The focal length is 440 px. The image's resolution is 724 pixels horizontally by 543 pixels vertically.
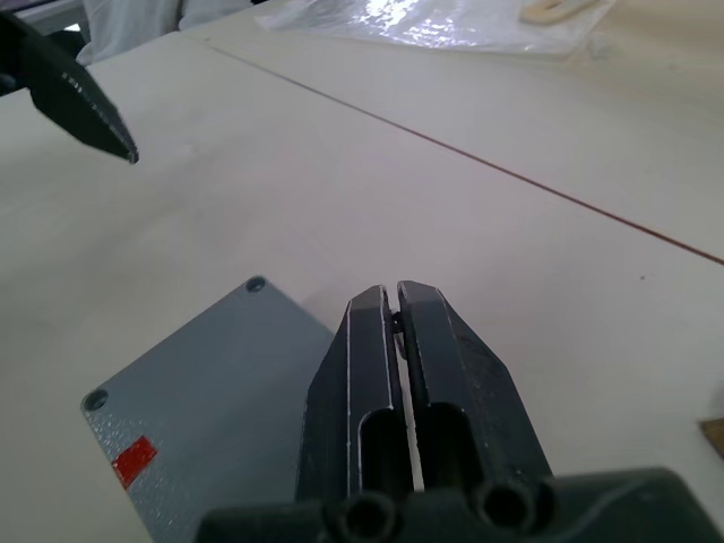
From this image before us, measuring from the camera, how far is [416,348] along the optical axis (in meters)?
0.072

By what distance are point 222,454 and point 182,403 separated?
0.020 meters

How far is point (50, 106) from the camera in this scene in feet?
0.557

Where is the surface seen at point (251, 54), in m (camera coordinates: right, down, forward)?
(-0.117, -0.228, 0.457)

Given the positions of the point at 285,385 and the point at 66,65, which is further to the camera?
the point at 66,65

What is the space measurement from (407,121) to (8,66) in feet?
0.783

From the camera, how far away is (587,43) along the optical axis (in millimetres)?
398

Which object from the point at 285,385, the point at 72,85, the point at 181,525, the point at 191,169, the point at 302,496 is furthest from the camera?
the point at 191,169

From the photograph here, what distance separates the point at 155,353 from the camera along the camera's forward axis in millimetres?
133

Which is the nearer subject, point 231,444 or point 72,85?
point 231,444

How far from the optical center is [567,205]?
0.247 meters

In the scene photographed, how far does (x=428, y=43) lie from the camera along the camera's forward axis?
42.9 centimetres

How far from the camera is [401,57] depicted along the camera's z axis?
415mm

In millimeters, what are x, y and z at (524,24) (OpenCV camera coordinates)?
(161, -250, 438)

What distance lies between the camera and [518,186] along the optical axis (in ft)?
0.861

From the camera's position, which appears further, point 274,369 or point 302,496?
point 274,369

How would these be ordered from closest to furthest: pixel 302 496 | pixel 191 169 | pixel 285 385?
1. pixel 302 496
2. pixel 285 385
3. pixel 191 169

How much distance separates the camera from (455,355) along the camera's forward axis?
0.228 ft

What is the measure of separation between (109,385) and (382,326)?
0.093 m

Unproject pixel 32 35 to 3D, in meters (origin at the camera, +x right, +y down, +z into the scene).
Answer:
(-0.121, -0.087, 0.158)

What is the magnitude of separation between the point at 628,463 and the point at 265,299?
0.137 m
